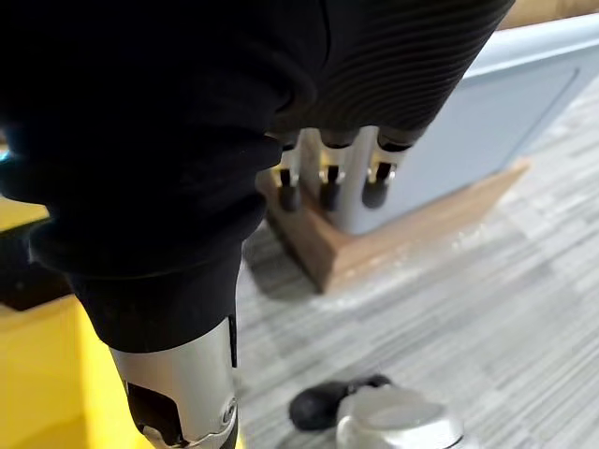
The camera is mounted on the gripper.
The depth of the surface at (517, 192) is 0.777 m.
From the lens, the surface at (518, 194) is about 0.773 m away.
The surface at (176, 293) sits 0.066 m from the camera.
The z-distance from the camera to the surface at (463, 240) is 0.689 m.
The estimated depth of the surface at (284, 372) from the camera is 0.527 m.
